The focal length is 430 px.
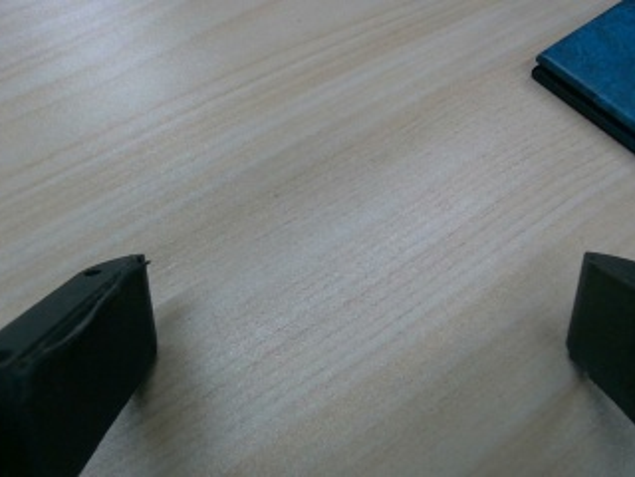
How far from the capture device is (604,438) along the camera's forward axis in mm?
92

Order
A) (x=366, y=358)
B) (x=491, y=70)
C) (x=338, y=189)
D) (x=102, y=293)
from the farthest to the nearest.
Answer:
(x=491, y=70) > (x=338, y=189) > (x=366, y=358) > (x=102, y=293)

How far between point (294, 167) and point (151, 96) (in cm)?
5.4

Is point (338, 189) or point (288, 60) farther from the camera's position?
point (288, 60)

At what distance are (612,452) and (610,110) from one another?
0.320 feet

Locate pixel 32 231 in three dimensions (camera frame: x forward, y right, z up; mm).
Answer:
(116, -76, 2)

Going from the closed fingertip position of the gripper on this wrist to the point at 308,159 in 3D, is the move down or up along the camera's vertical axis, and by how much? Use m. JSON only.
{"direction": "up", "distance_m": 0.031}

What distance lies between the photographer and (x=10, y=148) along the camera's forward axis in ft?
0.421

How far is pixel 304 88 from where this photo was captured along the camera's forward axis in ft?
0.456

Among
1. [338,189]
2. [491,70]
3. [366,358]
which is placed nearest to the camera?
[366,358]

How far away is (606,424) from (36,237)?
0.147 m

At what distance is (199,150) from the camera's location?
0.419 ft

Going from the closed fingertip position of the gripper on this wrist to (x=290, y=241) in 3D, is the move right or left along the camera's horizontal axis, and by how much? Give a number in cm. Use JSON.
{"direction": "left", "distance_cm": 1.9}

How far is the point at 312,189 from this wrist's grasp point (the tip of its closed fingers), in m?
0.026

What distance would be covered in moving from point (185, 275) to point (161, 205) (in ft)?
0.075

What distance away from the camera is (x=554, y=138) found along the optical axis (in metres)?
0.131

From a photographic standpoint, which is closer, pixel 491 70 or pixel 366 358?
pixel 366 358

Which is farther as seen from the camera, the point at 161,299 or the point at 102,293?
the point at 161,299

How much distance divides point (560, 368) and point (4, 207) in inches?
5.87

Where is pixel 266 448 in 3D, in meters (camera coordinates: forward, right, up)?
(0.093, -0.011, -0.045)

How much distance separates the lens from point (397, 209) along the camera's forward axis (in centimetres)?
11.8

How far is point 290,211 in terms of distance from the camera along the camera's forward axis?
11.8cm

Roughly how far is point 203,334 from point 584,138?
125 millimetres

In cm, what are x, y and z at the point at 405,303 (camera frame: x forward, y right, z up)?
(10.6, 2.2, -1.6)

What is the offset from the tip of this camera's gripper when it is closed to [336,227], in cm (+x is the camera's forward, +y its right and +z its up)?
(0.2, -0.7, 1.0)

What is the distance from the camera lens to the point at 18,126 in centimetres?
13.2

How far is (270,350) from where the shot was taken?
10.1 centimetres
